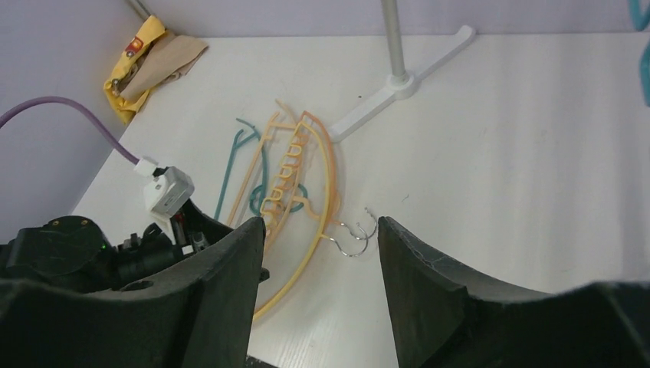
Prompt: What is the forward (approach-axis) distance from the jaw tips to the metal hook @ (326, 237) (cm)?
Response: 20.6 cm

